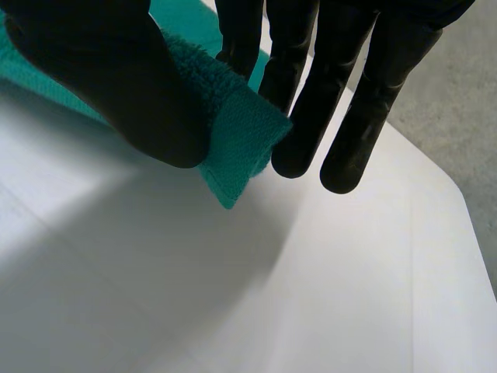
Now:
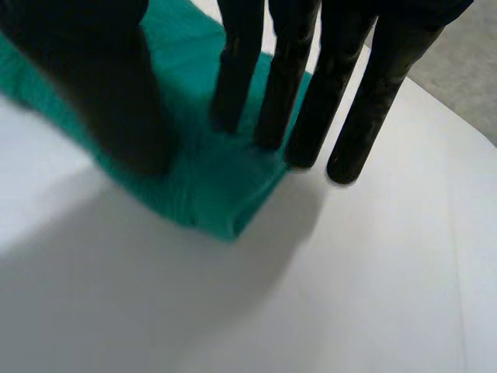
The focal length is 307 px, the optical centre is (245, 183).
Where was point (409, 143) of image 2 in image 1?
[374, 194]
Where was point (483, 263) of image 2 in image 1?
[439, 332]
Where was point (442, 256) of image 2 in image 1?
[398, 332]
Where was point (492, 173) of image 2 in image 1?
[453, 219]
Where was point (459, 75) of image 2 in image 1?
[425, 116]
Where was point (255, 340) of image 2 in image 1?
out of view
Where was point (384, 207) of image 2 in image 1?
[341, 279]
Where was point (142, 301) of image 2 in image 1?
out of view
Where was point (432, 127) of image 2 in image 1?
[398, 172]
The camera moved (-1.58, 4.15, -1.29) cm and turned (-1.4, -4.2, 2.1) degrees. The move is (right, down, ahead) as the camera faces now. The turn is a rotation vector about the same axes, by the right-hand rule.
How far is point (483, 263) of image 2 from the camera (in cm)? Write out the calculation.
Match in image 1: (439, 332)
Lens distortion: small
Corrected for the turn = (439, 332) rotated by (1.4, 4.2, -2.1) degrees = (475, 322)
Shift in y = 322 - 263 = 59 px
Pixels from centre = 322 - 183 = 139 px
Depth = (focal length * move down - pixels from centre * move ahead) / shift = (307 * 4.15 - 139 * (-1.29)) / 59 = (1274.05 - (-179.31)) / 59 = 1453.36 / 59 = 24.6 cm
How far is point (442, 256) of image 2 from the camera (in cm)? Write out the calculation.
Match in image 1: (398, 332)
Lens distortion: small
Corrected for the turn = (398, 332) rotated by (1.4, 4.2, -2.1) degrees = (431, 322)
Shift in y = 322 - 256 = 66 px
Pixels from centre = 322 - 183 = 139 px
Depth = (focal length * move down - pixels from centre * move ahead) / shift = (307 * 4.15 - 139 * (-1.29)) / 66 = (1274.05 - (-179.31)) / 66 = 1453.36 / 66 = 22.0 cm
